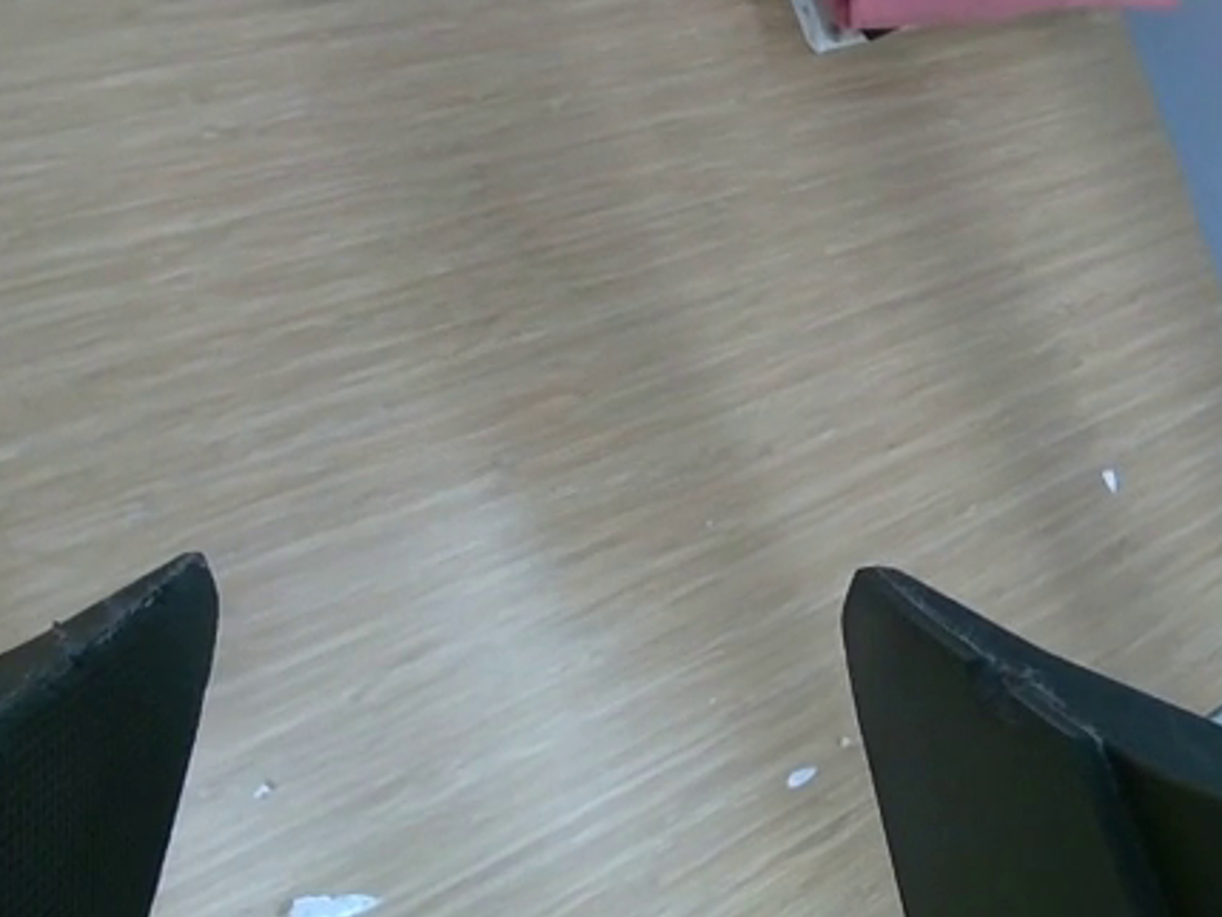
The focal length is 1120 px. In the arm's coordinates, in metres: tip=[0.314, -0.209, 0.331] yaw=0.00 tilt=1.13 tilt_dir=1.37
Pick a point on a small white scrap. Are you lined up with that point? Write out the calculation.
Small white scrap: at (317, 909)
Going straight down, the gripper lands at: (215, 651)
Gap right in the picture ≈ 0.045 m
Gap up in the picture ≈ -0.098 m
Picture right, in the arm's axes = (cos(yaw), sin(yaw)) = (cos(0.00), sin(0.00)) = (1.000, 0.000)
Picture up, in the arm's axes = (-sin(yaw), cos(yaw)) = (0.000, 1.000)
Move = gap right · picture right + gap up · picture up = 0.045 · (1.000, 0.000) + (-0.098) · (0.000, 1.000) = (0.045, -0.098) m
Goal = tip + move = (0.314, -0.209) + (0.045, -0.098) = (0.359, -0.307) m
Length of the move = √(0.045² + (-0.098)²) = 0.108 m
Lined up (within 0.02 m)? 0.108 ≥ 0.02, so no
